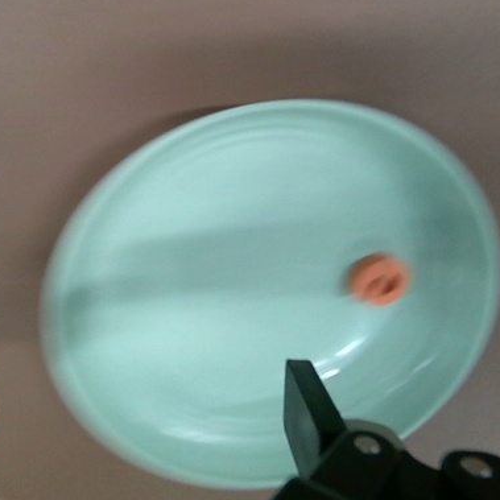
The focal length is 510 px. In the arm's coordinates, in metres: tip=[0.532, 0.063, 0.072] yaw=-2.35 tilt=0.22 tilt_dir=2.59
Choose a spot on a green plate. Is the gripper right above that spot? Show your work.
Green plate: pixel (197, 269)
Where the gripper would land: (142, 266)
Offset right in the picture ≈ 0.025 m
Offset up in the picture ≈ -0.004 m
Picture right, in the arm's axes = (cos(yaw), sin(yaw)) = (cos(-2.35), sin(-2.35)) = (-0.703, -0.711)
Picture up, in the arm's axes = (-sin(yaw), cos(yaw)) = (0.711, -0.703)
Move = offset right * picture right + offset up * picture up = 0.025 * (-0.703, -0.711) + (-0.004) * (0.711, -0.703) = (-0.020, -0.015) m
New position = tip + move = (0.532, 0.063) + (-0.020, -0.015) = (0.512, 0.048) m
Length of the move = sqrt((-0.020)^2 + (-0.015)^2) = 0.025 m
Lined up (within 0.02 m)? 0.025 >= 0.02, so no
